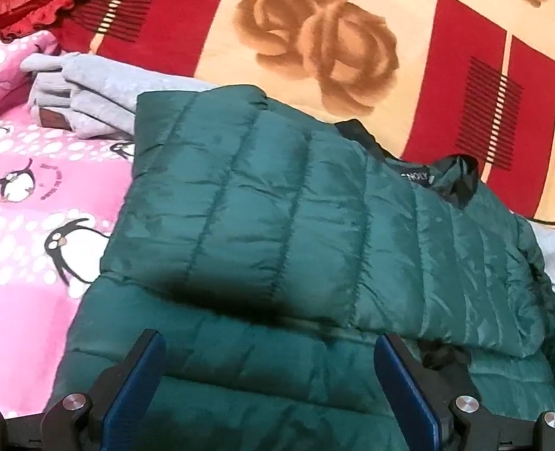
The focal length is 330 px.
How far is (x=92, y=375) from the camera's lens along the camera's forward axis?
122 millimetres

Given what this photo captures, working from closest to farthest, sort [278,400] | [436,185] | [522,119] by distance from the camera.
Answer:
[278,400] < [436,185] < [522,119]

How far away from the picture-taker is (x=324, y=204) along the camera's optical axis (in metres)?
0.218

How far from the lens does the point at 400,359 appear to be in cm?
9.1

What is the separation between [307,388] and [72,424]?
0.121 meters

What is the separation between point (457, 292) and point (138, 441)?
229mm

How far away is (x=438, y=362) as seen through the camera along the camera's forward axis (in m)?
0.199

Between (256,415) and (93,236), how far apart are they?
15.4 cm

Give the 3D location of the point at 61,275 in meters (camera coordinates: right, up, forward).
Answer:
(-0.129, -0.027, 0.169)

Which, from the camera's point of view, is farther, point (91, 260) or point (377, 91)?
point (377, 91)

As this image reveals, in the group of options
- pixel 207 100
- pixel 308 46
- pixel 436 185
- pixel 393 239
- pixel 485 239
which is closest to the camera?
pixel 393 239

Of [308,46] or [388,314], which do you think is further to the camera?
[308,46]

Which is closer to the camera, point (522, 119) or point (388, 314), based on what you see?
point (388, 314)

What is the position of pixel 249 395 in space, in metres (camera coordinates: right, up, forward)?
(-0.013, -0.079, 0.142)

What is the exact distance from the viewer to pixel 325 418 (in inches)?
5.70

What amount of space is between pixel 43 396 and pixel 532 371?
0.387 m

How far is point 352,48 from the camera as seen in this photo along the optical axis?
359 mm

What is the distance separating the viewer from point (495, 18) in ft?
1.141

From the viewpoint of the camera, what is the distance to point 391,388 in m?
0.093

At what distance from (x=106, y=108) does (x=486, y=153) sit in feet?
1.577

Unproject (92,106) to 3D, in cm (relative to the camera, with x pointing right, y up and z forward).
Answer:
(-17.8, 11.9, 27.5)

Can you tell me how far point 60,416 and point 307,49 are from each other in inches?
15.78

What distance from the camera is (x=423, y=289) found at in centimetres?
20.8
